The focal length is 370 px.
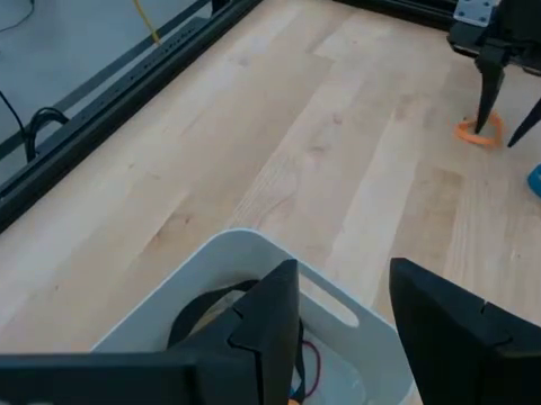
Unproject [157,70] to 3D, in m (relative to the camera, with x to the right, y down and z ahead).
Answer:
(-0.127, -0.150, 0.428)

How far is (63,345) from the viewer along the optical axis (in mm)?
264

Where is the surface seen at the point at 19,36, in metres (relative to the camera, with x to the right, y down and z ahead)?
(-1.303, -0.868, 2.045)

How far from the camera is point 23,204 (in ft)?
1.079

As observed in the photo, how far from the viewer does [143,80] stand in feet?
1.375

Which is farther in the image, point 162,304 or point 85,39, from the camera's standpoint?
point 85,39

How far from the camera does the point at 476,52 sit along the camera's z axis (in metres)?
0.364

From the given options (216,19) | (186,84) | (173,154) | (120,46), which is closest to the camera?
(173,154)

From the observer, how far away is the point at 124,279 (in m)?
0.293

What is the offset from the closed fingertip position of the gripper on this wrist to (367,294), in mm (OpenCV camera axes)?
(55, 52, 173)

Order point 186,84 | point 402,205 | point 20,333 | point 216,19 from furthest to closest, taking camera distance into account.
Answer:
point 216,19, point 186,84, point 402,205, point 20,333

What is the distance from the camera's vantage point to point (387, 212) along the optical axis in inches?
12.87

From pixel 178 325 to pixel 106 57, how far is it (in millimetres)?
2032

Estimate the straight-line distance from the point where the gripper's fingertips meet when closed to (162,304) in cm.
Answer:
13.8

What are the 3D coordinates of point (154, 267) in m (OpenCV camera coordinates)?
(-0.091, 0.052, 0.299)

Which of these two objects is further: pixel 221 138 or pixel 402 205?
pixel 221 138

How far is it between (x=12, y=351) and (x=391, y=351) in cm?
25.1

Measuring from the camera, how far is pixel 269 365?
0.065 m

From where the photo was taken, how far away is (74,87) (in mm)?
1797

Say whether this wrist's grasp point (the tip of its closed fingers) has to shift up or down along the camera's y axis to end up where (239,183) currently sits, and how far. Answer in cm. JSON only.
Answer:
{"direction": "up", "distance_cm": 3.8}

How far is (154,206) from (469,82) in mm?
406

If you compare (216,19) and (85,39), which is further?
(85,39)

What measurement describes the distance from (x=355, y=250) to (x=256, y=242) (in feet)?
0.371

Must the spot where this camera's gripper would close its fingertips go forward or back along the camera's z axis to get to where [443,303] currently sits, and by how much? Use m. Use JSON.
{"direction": "back", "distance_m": 0.037}

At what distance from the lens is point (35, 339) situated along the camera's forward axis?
268mm

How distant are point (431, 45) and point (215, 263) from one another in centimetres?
45.1

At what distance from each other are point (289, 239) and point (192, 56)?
0.922 feet
